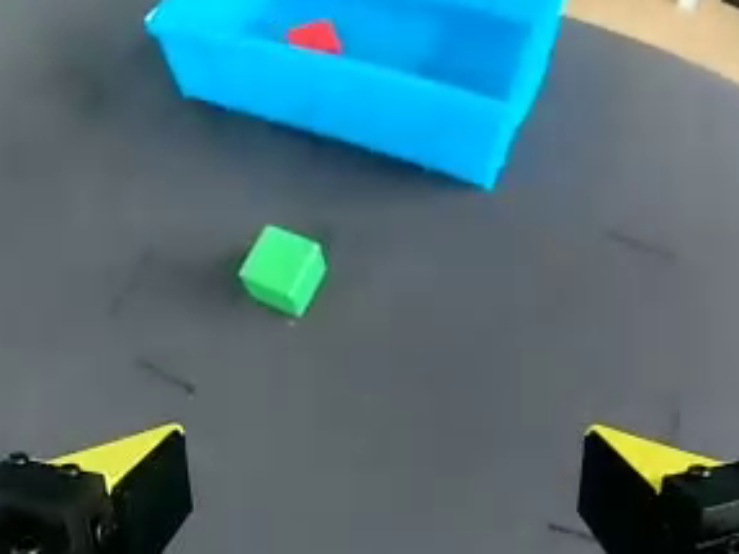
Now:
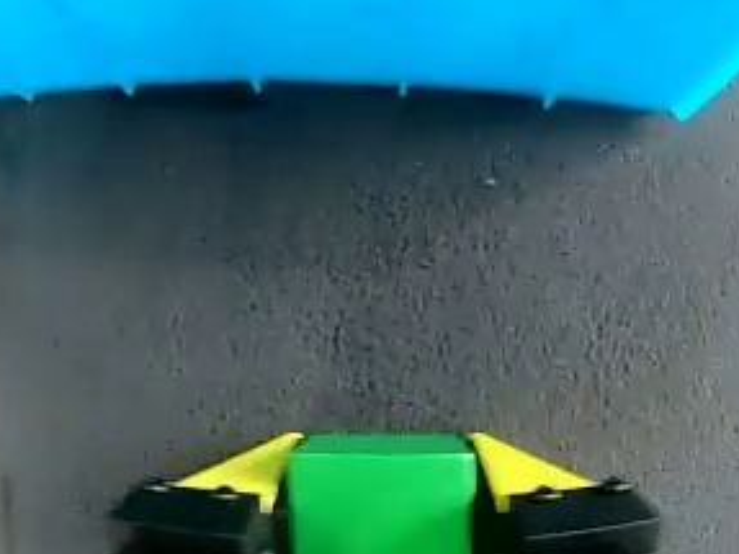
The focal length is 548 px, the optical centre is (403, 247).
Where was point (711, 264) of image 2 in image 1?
[476, 251]
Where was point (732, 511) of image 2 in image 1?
[452, 360]
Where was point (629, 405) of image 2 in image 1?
[413, 289]
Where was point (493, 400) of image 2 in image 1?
[359, 266]
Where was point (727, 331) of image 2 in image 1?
[473, 279]
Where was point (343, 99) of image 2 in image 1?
[350, 152]
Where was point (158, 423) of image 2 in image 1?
[234, 238]
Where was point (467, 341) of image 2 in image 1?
[358, 243]
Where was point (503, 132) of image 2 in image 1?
[404, 179]
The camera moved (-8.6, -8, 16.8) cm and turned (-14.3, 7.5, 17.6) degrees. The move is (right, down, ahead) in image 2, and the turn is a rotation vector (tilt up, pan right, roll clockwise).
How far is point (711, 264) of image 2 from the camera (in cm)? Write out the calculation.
In image 1: (476, 251)
Lens distortion: too large to triangulate
Depth by eye ≈ 11.8 cm
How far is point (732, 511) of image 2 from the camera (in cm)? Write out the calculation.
In image 1: (452, 360)
Lens distortion: too large to triangulate
Depth by eye ≈ 10.4 cm
